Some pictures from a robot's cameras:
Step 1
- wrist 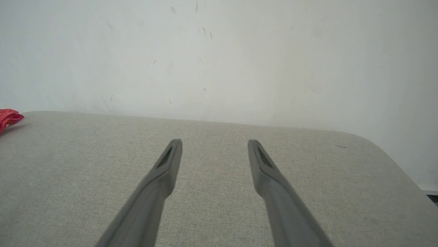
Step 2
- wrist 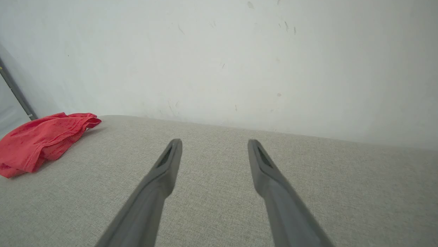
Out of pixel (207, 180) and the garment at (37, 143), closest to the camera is pixel (207, 180).
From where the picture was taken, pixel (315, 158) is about twenty-nine centimetres away.
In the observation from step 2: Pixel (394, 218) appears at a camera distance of nineteen centimetres.
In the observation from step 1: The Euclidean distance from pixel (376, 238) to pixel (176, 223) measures twenty-four centimetres.
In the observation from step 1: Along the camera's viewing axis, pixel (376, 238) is twenty centimetres out.
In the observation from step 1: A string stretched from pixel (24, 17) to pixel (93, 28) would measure twenty-five centimetres.
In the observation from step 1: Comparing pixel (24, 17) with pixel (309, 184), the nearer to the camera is pixel (309, 184).
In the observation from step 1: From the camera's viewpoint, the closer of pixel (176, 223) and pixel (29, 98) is pixel (176, 223).
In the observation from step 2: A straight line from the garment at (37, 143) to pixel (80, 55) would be fifty centimetres long.
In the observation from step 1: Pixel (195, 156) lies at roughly thirty-two centimetres from the camera.
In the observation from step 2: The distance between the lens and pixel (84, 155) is thirty-seven centimetres.
